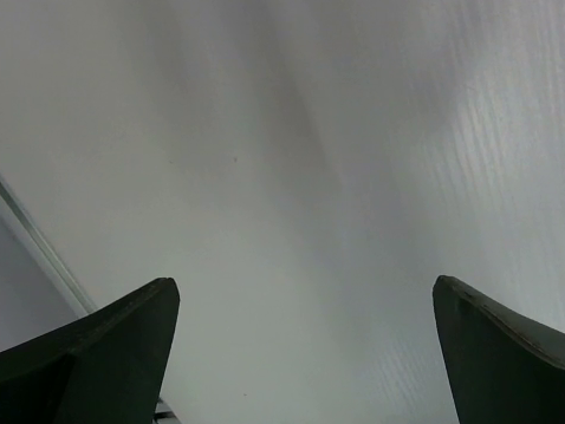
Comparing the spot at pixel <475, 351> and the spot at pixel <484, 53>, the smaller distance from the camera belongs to the spot at pixel <475, 351>.
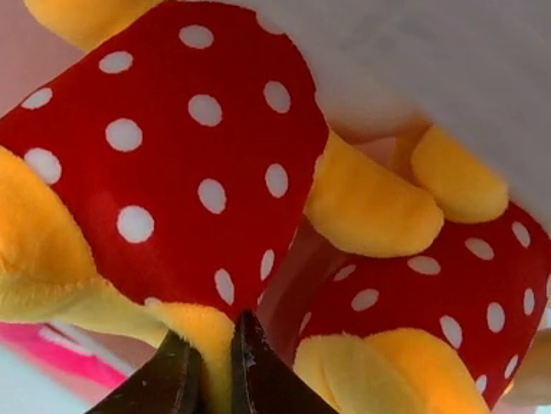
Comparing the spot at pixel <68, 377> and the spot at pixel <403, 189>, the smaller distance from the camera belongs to the spot at pixel <403, 189>.
